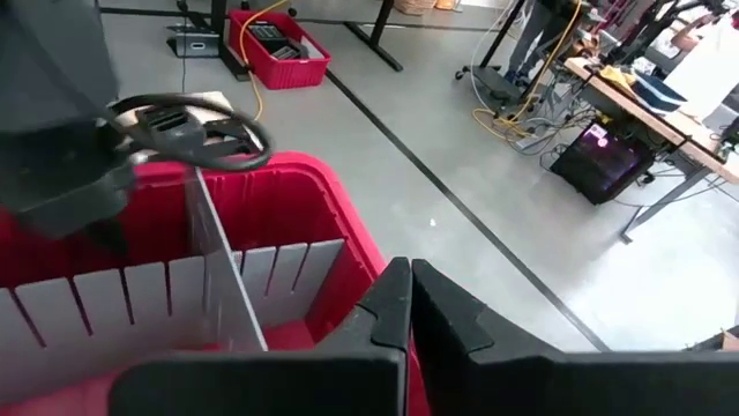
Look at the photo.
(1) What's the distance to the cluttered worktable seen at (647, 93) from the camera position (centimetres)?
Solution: 239.2 centimetres
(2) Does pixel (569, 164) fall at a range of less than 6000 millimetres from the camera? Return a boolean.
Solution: true
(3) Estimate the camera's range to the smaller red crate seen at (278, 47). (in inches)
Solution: 90.2 inches
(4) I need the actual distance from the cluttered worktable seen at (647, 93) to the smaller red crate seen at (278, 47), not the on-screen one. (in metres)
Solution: 2.355 metres
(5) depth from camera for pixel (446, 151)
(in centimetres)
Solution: 252.9 centimetres
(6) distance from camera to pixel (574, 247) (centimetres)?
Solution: 238.0 centimetres
